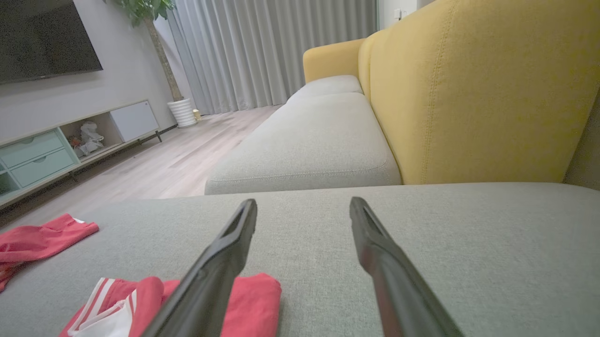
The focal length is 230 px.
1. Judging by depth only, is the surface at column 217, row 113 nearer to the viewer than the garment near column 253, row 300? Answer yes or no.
No.
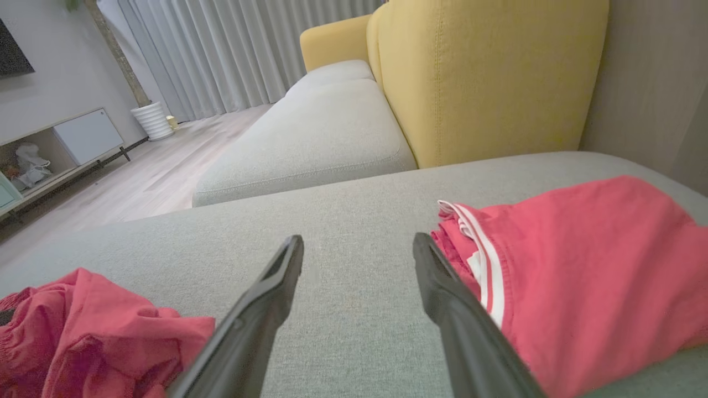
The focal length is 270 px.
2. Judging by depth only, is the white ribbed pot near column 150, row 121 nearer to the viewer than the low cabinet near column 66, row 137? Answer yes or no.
No.
